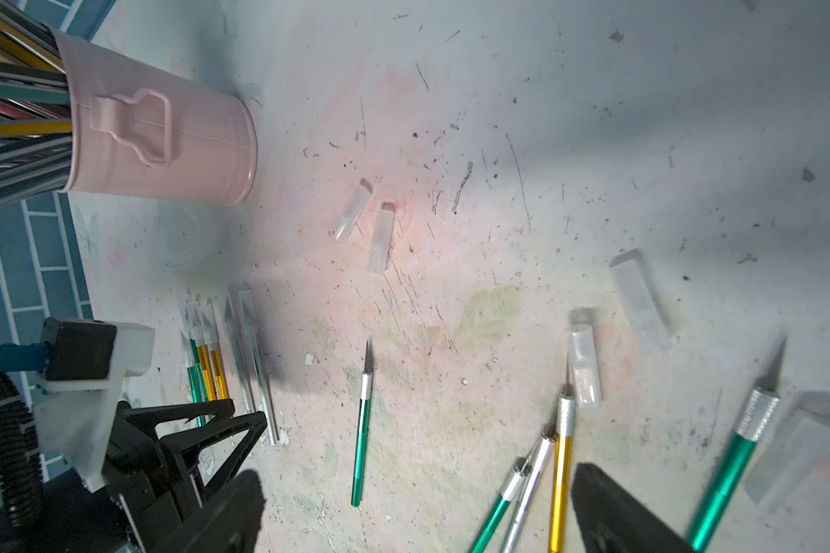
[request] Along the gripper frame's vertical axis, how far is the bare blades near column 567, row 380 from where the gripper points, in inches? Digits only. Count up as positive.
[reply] -1.1
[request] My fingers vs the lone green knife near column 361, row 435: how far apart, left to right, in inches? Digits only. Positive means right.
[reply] -1.6
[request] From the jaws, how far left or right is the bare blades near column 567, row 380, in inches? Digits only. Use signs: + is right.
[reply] +3.4
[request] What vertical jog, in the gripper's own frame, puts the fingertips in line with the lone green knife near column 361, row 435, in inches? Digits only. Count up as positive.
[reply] -4.7
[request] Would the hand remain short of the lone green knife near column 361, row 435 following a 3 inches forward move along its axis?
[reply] Yes.
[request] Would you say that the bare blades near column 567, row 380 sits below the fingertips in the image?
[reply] No.
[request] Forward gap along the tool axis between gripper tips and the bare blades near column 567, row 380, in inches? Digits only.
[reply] 3.0
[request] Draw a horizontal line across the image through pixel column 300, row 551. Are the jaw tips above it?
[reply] Yes.
